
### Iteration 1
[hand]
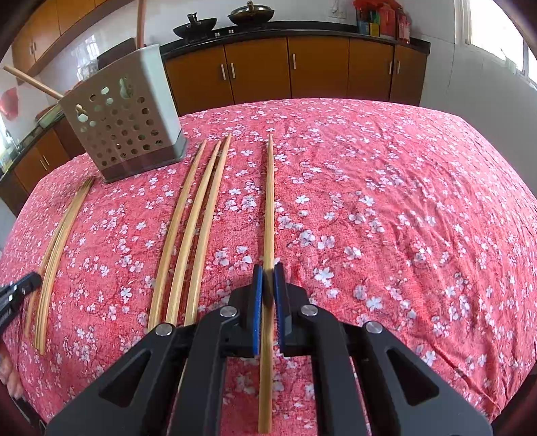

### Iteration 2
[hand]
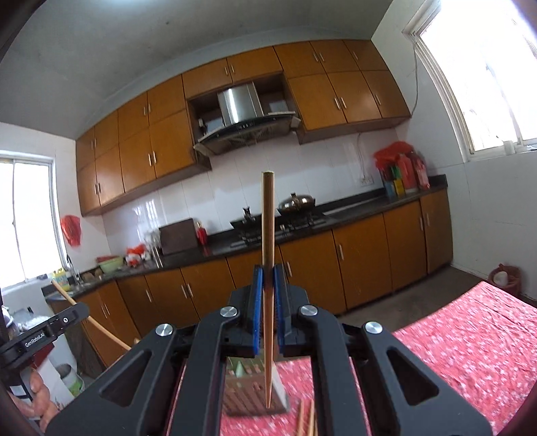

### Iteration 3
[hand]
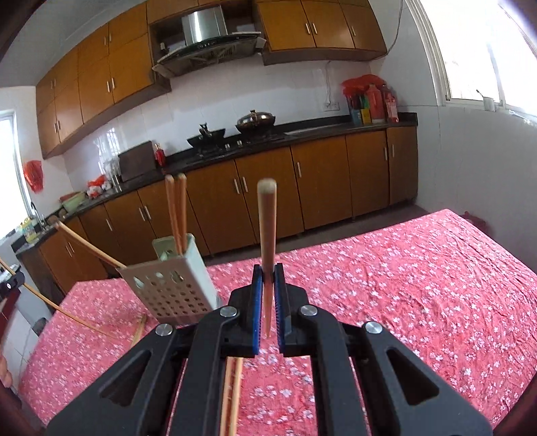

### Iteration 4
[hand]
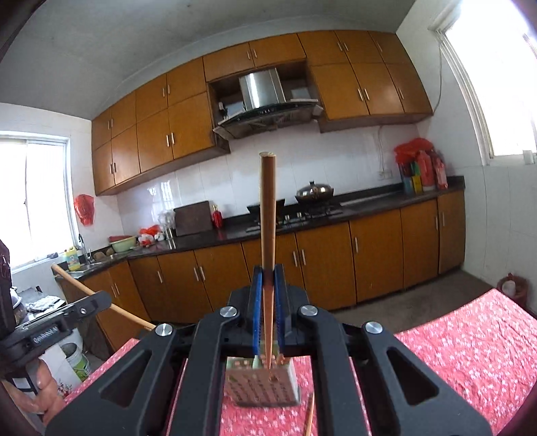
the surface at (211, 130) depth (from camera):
1.547 meters
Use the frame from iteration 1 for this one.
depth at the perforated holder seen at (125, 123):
0.172 meters
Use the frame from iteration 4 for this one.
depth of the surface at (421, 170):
1.427 meters
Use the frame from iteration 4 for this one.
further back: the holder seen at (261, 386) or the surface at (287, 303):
the holder seen at (261, 386)
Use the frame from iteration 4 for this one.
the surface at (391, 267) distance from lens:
1.344 meters
